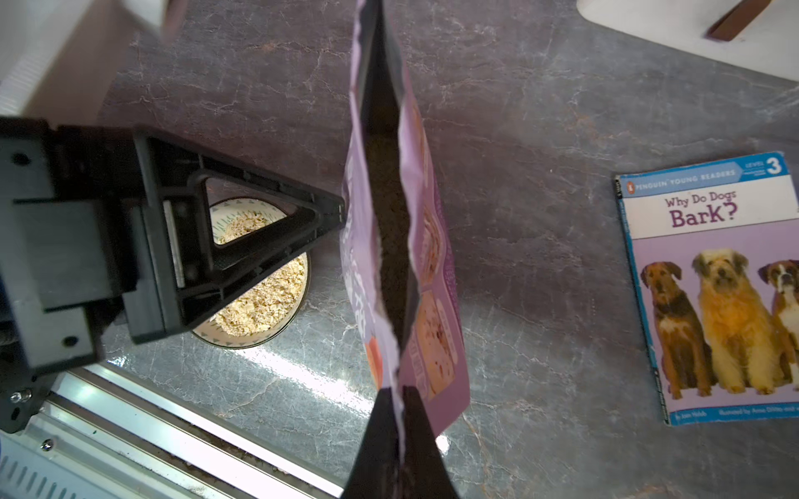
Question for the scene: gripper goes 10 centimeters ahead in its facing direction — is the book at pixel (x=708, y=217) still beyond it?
yep
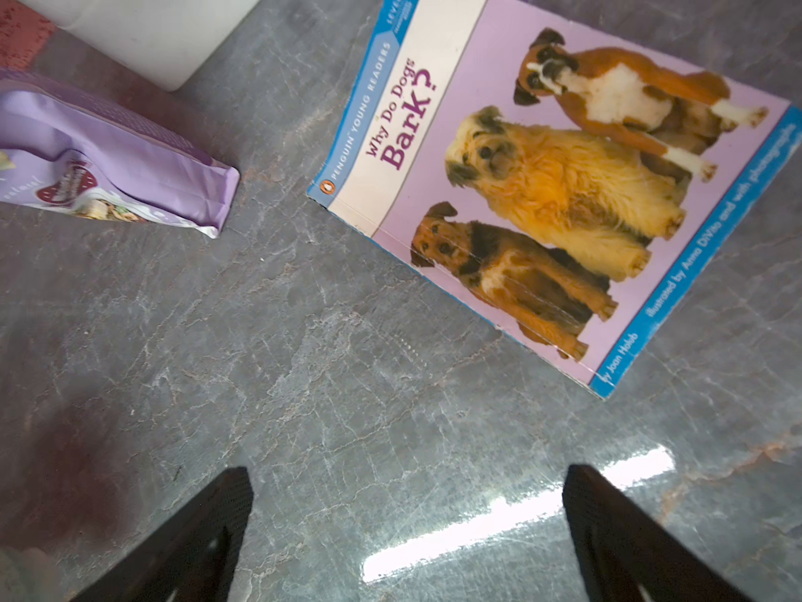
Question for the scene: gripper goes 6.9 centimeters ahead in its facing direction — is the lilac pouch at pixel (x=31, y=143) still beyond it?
yep
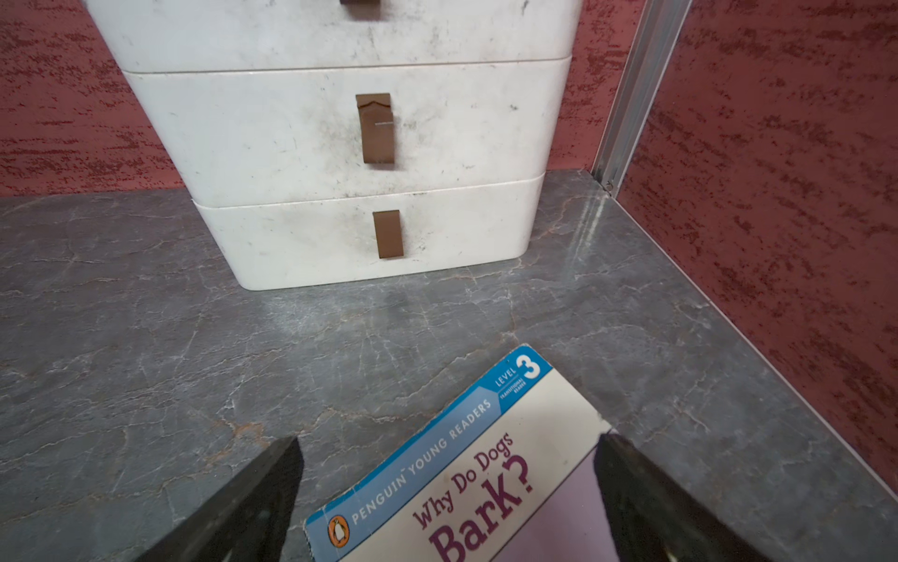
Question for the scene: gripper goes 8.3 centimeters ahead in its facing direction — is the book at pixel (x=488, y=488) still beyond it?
nope
